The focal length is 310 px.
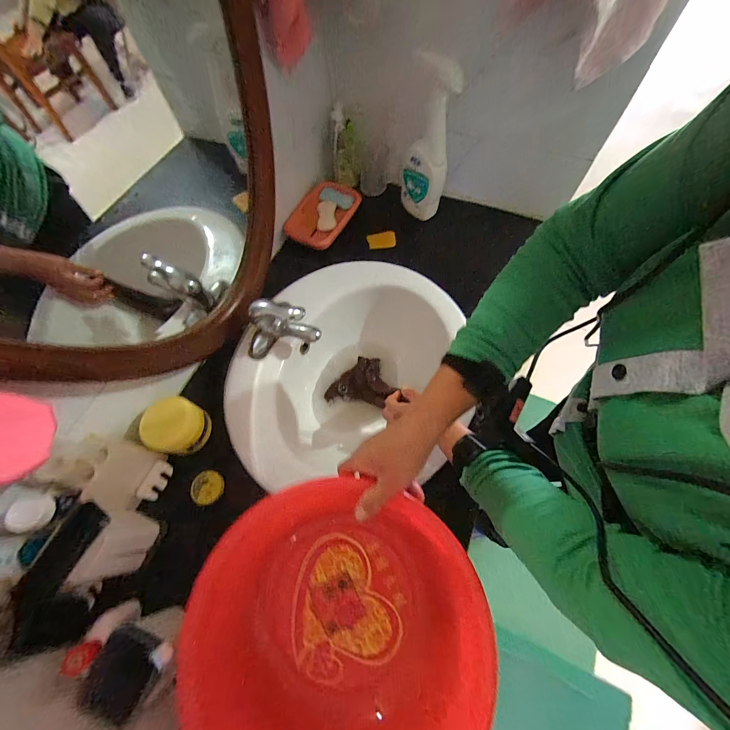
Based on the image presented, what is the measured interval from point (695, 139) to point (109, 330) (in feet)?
3.389

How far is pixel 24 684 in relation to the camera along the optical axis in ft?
1.069

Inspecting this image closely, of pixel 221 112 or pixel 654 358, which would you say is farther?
pixel 221 112

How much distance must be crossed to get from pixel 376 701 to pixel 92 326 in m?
0.914

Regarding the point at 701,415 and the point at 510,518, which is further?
the point at 510,518

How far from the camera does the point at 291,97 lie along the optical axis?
0.620 m

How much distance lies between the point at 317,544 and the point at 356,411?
11.88 inches

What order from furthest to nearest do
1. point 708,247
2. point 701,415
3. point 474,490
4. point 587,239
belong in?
1. point 474,490
2. point 587,239
3. point 701,415
4. point 708,247

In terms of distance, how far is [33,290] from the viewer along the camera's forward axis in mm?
654

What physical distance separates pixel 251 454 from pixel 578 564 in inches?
18.26

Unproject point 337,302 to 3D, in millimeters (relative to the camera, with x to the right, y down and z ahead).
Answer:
(-57, -127, 638)

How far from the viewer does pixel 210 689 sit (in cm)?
29.7

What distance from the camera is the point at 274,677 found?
341mm

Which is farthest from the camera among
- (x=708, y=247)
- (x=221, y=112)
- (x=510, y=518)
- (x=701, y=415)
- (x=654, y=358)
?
(x=221, y=112)

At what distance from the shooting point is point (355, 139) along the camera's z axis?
0.696 m

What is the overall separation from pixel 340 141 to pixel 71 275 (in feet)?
2.128

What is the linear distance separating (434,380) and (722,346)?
19.7 centimetres

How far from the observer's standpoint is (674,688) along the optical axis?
0.187m

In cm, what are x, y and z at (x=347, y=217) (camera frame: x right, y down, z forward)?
(-4.1, -33.5, 70.9)

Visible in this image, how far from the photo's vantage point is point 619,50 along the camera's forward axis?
43.1 centimetres

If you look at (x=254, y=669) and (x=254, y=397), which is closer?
(x=254, y=669)

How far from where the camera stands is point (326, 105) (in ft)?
2.101

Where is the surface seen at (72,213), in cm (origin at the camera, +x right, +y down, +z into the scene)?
(-76.9, -39.6, 81.9)
